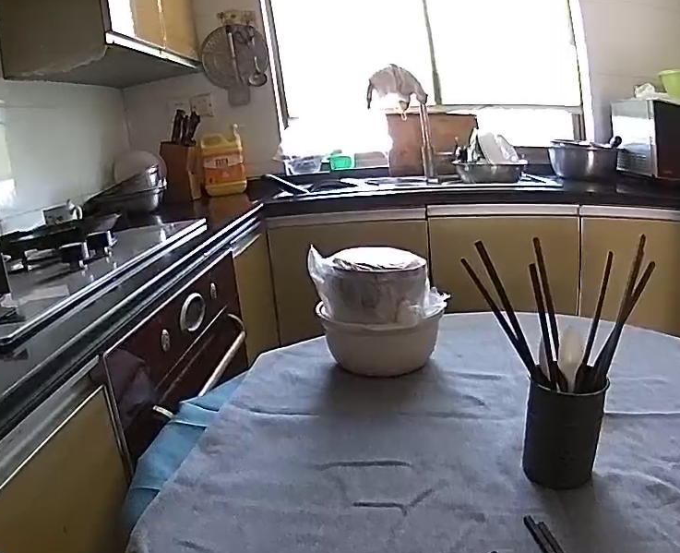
Depth reading at the point at 470,25 (cm)? Answer: 190
Tell me the distance between the point at 470,25 and the point at 436,235. I need it in cm. Answer: 96
Estimate how far from the lens the point at 537,419 is. I need it in cm. Answer: 49
How do the point at 644,378 and the point at 293,114 compare, which is closer to the camera? Answer: point at 644,378
I want to know how far the point at 436,235 is from the camera. I need it in cm. Answer: 145
how far apart the point at 124,78 and the point at 502,94
I need it in cm. Answer: 130
